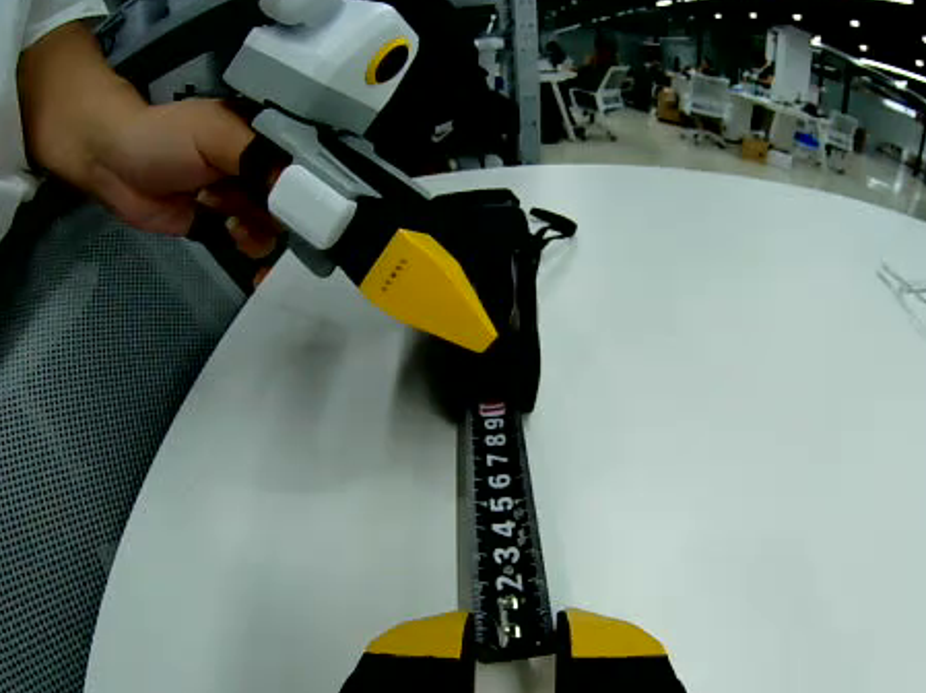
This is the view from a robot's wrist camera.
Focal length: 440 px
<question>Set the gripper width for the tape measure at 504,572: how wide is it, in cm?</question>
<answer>2.3 centimeters.</answer>
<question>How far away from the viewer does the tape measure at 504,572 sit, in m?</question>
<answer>0.116 meters.</answer>
